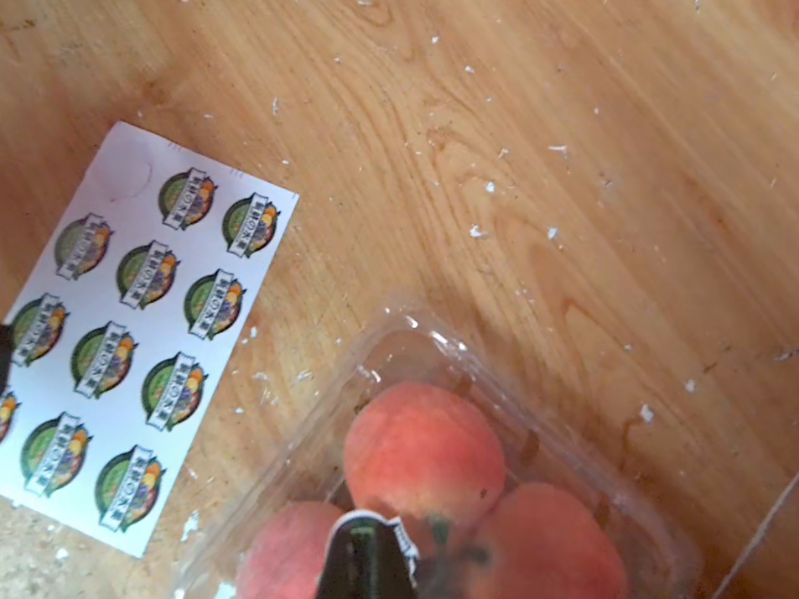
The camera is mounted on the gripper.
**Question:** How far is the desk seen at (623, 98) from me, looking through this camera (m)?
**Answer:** The camera is 0.227 m from the desk seen at (623, 98).

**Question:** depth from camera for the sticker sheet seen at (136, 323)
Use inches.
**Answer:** That's 7.5 in.

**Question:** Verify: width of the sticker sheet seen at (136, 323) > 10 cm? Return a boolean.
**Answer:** false

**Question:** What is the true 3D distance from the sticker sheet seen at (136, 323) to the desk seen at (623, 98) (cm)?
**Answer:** It comes to 20.1 cm.

